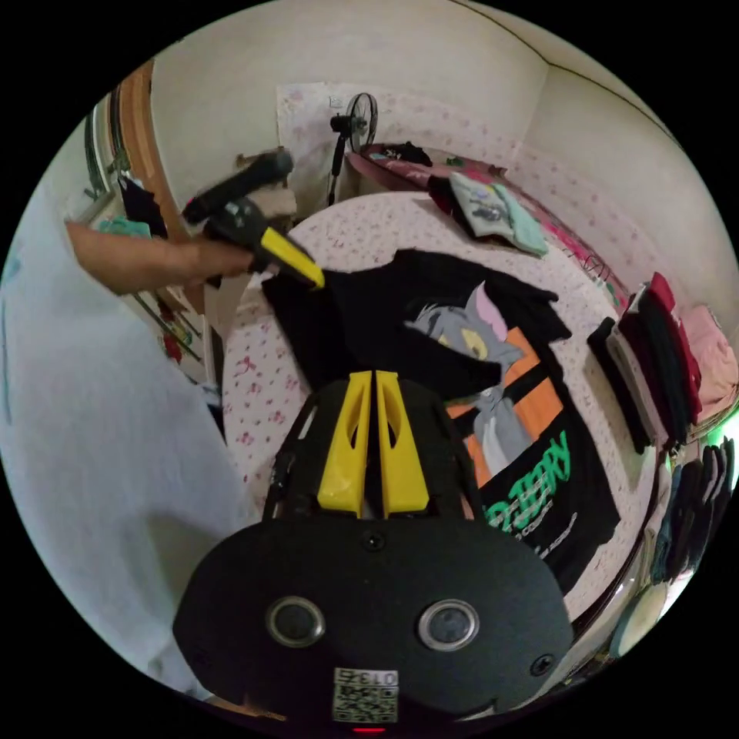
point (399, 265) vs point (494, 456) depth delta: 4.7 inches.
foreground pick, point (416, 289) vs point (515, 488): Point (515, 488).
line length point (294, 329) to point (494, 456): 12.5 inches.
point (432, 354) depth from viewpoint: 11.0 inches.
